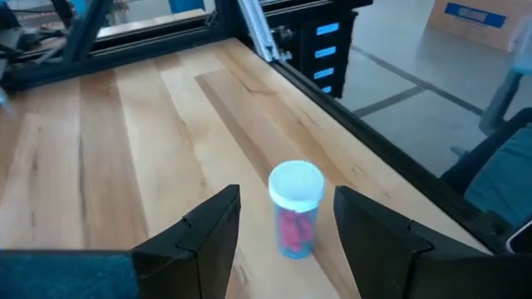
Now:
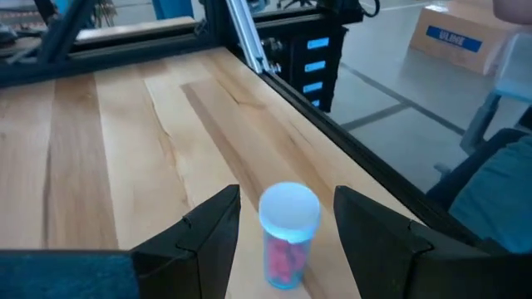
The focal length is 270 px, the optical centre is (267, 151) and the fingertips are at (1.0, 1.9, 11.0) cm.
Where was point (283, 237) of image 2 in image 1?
[291, 207]
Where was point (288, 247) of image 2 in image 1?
[297, 218]
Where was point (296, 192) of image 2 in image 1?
[303, 168]
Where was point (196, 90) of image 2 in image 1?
[209, 81]
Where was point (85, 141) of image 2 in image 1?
[110, 132]
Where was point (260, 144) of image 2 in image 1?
[271, 129]
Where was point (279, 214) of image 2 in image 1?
[287, 188]
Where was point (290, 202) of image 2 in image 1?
[296, 177]
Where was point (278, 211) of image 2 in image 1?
[286, 185]
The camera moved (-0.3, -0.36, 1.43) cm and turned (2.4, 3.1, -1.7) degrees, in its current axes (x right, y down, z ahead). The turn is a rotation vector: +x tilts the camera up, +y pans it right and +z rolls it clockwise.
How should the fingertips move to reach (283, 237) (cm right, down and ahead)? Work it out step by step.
Same point in image 1: (291, 207)
Lens distortion: small
Without the rotation = (291, 207) rotated by (-2.4, -3.1, 1.7) degrees = (275, 219)
Disparity in y = 219 − 237 = -18 px
Pixels from centre = 219 − 151 = 68 px
Depth = (focal length × move down − pixels from centre × move ahead) / disparity = (270 × (-0.36) − 68 × 1.43) / (-18) = (-97.2 − 97.24) / (-18) = -194.44 / (-18) = 10.8 cm
Right of the camera = (x − centre x) × depth / focal length = (283 − 267) × 10.8 / 270 = 0.6 cm
Down from the camera = (y − centre y) × depth / focal length = (237 − 151) × 10.8 / 270 = 3.4 cm
Offset = (right, down, depth) − fingertips = (0.6, 3.4, 10.8) − (1.0, 1.9, 11.0) = (-0.4, 1.5, -0.2) cm
Between the fingers? maybe
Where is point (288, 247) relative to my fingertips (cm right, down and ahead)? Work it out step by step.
Same point in image 1: (297, 218)
Lens distortion: small
Without the rotation = (297, 218) rotated by (-2.4, -3.1, 1.7) degrees = (280, 230)
Disparity in y = 230 − 247 = -17 px
Pixels from centre = 230 − 151 = 79 px
Depth = (focal length × move down − pixels from centre × move ahead) / disparity = (270 × (-0.36) − 79 × 1.43) / (-17) = (-97.2 − 112.97) / (-17) = -210.17 / (-17) = 12.4 cm
Right of the camera = (x − centre x) × depth / focal length = (288 − 267) × 12.4 / 270 = 1.0 cm
Down from the camera = (y − centre y) × depth / focal length = (247 − 151) × 12.4 / 270 = 4.4 cm
Offset = (right, down, depth) − fingertips = (1.0, 4.4, 12.4) − (1.0, 1.9, 11.0) = (0.0, 2.5, 1.4) cm
Between the fingers? no
